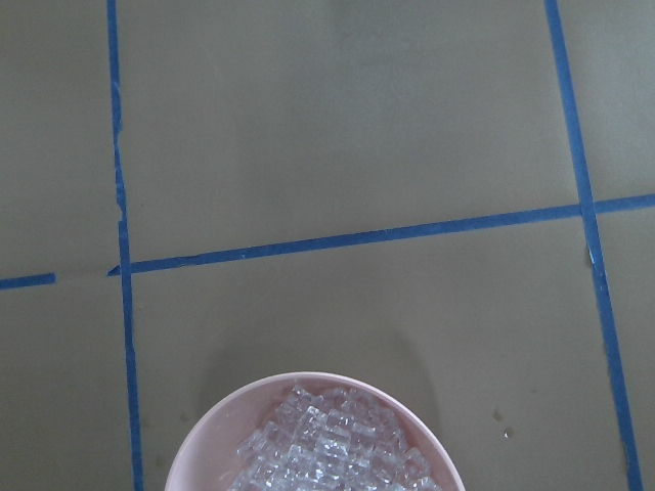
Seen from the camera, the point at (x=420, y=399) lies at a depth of 38.9 cm.
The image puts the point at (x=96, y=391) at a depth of 43.4 cm.
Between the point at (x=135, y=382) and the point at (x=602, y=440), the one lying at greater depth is the point at (x=135, y=382).
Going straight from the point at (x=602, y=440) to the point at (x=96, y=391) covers 43.2 cm.
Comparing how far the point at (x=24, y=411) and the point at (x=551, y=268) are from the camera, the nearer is the point at (x=551, y=268).
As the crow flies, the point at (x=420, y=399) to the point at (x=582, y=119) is 26.7 cm.
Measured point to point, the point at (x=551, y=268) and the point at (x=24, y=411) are 49.1 cm apart.
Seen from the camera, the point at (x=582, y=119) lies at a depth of 39.0 cm.
